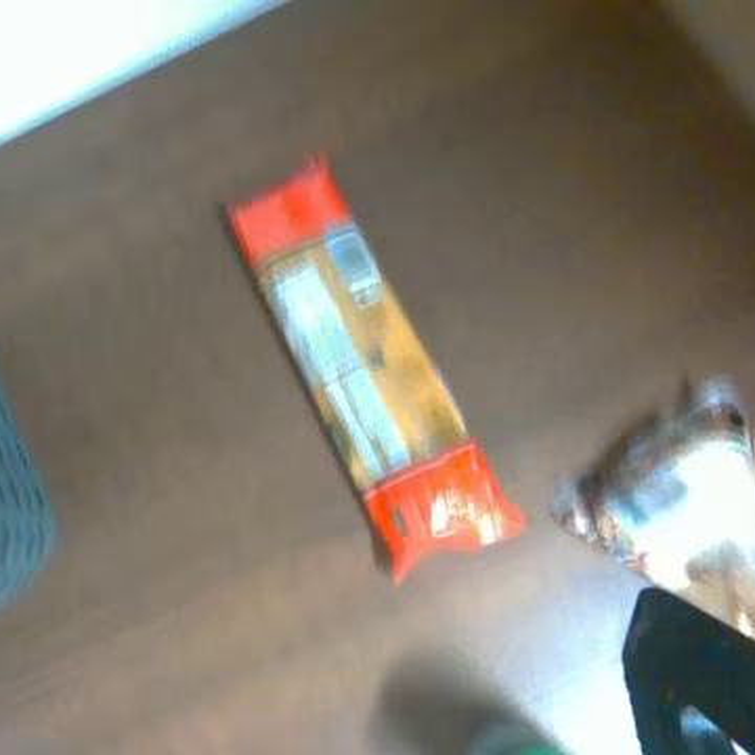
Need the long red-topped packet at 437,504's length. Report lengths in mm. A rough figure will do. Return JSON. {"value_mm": 292}
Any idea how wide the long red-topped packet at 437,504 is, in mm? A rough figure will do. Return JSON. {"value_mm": 85}
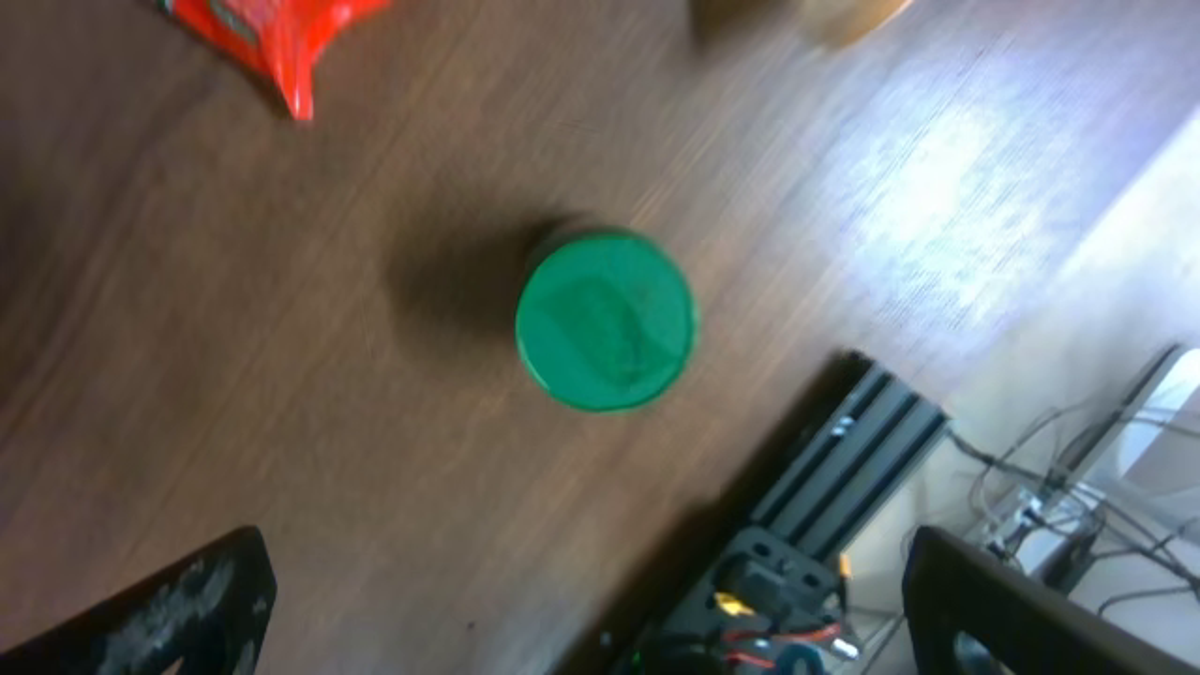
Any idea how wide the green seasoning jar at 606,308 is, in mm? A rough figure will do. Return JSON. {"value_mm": 65}
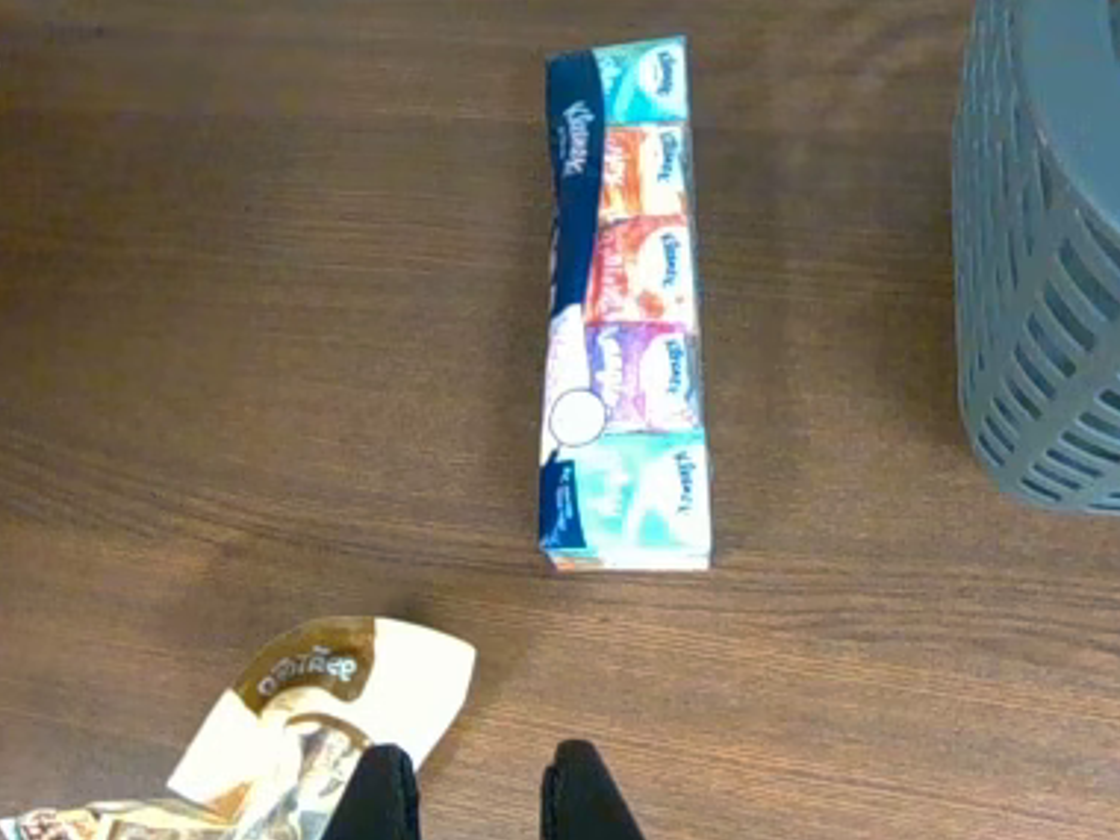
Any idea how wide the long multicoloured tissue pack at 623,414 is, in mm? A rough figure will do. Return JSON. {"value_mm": 67}
